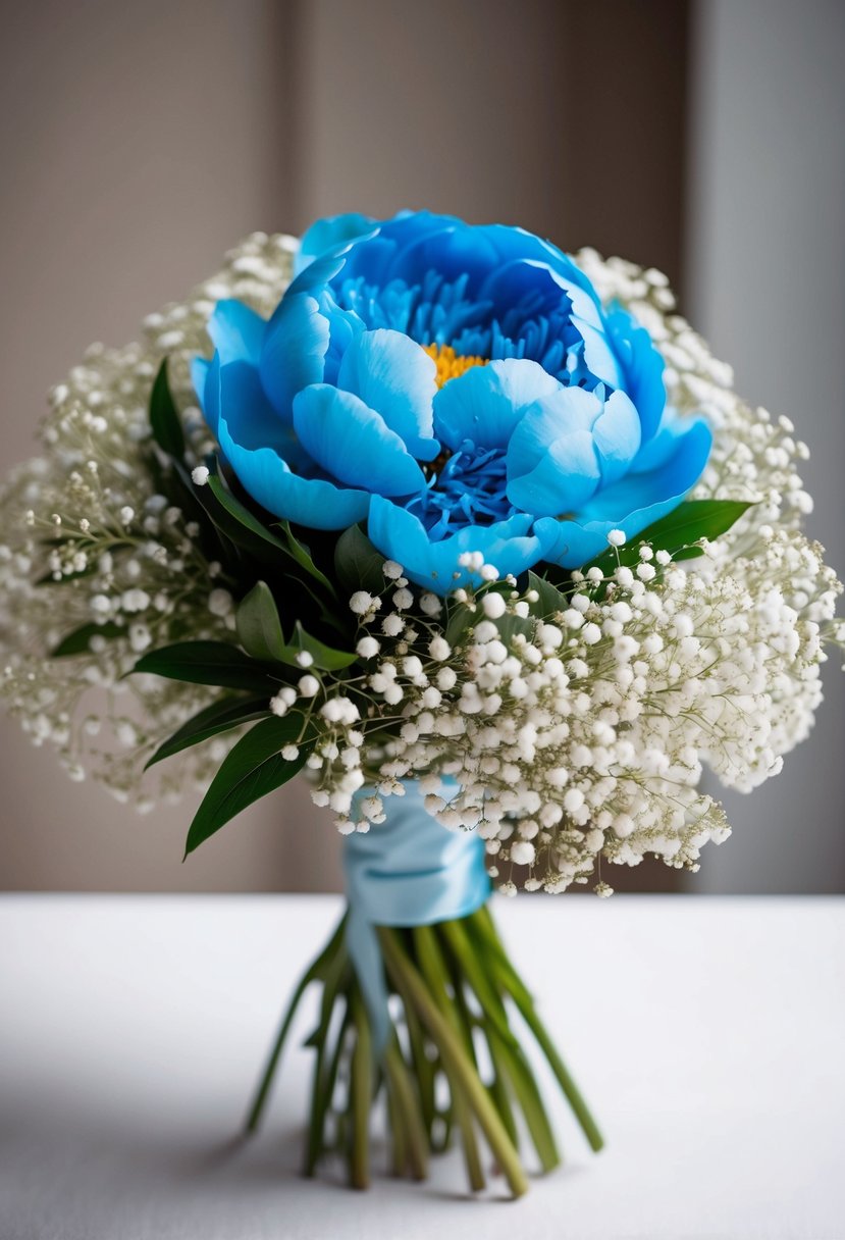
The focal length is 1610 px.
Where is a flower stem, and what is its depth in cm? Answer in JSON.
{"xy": [455, 1057], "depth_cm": 55.8}
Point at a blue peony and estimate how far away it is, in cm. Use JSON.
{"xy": [447, 398], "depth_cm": 47.1}
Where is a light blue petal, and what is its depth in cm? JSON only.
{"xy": [450, 550], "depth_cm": 46.2}
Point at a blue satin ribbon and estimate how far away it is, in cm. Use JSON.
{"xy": [406, 887], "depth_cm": 56.9}
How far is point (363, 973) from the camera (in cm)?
57.8
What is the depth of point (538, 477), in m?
0.464
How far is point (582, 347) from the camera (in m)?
0.491
